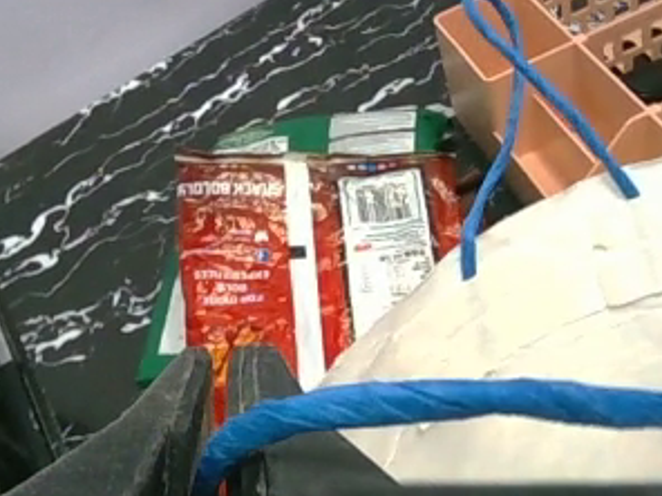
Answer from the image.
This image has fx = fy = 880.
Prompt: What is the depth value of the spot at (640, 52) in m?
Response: about 0.574m

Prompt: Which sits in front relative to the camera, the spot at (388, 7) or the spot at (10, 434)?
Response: the spot at (10, 434)

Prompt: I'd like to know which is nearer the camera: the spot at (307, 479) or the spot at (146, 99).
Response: the spot at (307, 479)

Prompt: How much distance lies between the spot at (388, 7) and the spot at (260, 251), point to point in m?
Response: about 0.352m

